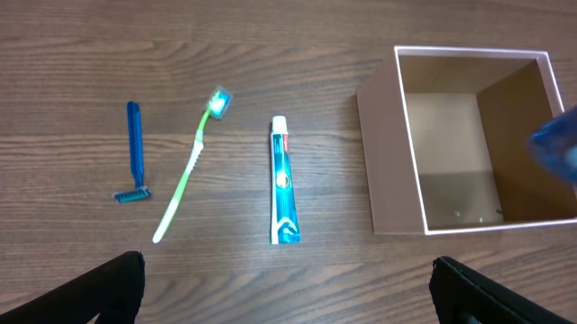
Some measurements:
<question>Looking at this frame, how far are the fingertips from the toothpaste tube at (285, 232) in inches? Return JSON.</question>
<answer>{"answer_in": 9.1}</answer>
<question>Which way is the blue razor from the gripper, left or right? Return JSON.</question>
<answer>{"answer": "left"}</answer>
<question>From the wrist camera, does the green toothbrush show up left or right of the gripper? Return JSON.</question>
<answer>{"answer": "left"}</answer>
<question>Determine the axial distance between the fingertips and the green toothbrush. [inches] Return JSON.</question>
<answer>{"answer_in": 10.6}</answer>
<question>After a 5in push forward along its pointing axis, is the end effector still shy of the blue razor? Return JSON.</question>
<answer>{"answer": true}</answer>
